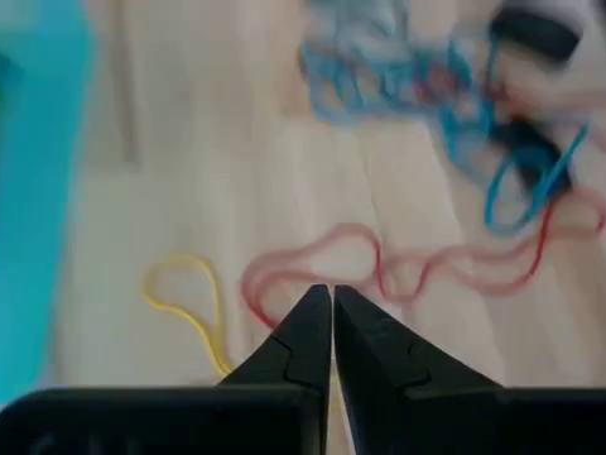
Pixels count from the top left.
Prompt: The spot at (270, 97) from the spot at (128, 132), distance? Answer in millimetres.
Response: About 90mm.

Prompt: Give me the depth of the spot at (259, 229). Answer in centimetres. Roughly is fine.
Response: About 23cm.

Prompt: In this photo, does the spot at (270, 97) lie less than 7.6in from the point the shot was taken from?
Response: No.

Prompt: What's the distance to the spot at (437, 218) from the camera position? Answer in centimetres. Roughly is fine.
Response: About 24cm.

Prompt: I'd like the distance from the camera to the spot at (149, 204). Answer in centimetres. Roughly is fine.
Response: About 24cm.

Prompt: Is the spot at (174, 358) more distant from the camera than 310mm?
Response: No.

